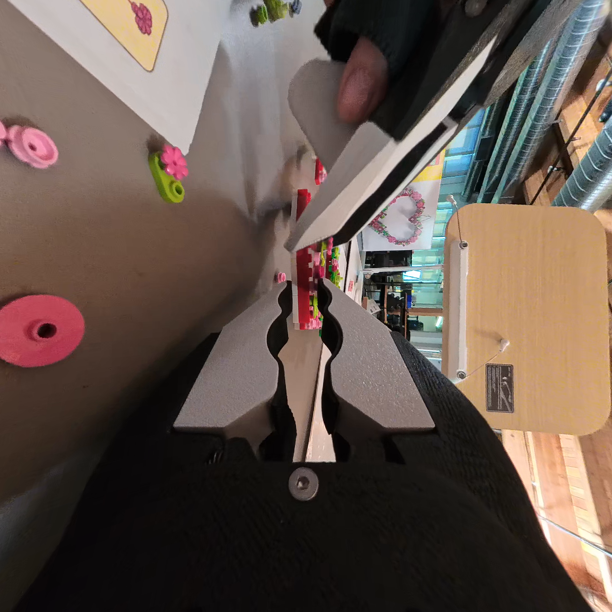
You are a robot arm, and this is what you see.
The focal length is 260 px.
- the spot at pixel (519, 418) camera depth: 38 cm
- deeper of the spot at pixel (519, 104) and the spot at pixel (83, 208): the spot at pixel (519, 104)
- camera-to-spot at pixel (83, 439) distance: 7 cm
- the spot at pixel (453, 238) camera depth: 40 cm
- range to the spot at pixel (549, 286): 39 cm
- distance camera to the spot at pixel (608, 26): 319 cm
